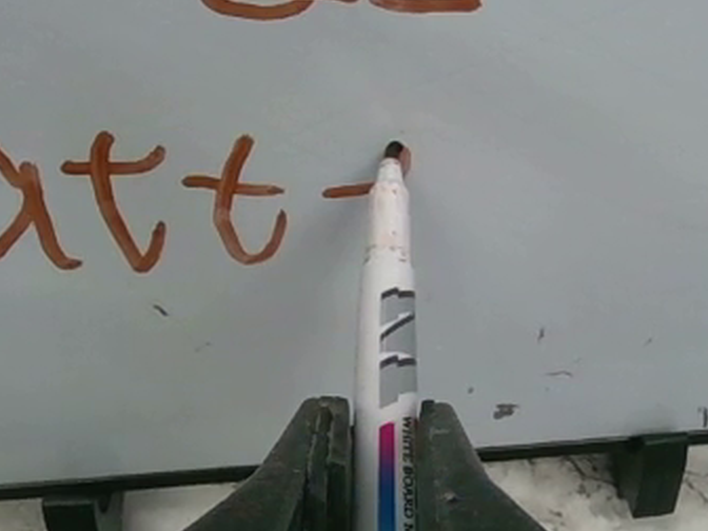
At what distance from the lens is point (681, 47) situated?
0.580ft

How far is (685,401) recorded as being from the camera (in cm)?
24.1

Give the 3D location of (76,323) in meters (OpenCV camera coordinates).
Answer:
(-0.062, 0.013, 0.211)

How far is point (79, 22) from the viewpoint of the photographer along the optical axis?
16.9 centimetres

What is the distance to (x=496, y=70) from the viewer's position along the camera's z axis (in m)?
0.179

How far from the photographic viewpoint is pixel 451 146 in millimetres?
189

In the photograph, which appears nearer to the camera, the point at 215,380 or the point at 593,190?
the point at 593,190

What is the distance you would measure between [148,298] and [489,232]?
0.078 metres

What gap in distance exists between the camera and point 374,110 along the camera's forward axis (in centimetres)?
18.3

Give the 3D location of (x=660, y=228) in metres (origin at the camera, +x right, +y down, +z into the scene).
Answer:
(0.071, -0.008, 0.205)

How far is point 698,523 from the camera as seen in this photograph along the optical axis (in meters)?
0.272

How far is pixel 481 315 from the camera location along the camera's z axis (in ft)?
0.714

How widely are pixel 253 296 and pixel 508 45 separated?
8.0 cm

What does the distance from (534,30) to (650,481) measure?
0.139 m

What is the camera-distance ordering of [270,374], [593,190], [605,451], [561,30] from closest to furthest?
[561,30] → [593,190] → [270,374] → [605,451]

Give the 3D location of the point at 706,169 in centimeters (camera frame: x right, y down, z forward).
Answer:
(7.8, -2.1, 19.5)

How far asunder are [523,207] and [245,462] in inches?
4.03

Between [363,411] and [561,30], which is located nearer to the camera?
[363,411]

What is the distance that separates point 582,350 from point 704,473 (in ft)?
0.279

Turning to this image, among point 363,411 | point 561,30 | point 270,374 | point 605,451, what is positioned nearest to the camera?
point 363,411

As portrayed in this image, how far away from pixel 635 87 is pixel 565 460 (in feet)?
0.443

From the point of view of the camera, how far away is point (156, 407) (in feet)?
0.751

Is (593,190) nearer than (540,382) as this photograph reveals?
Yes
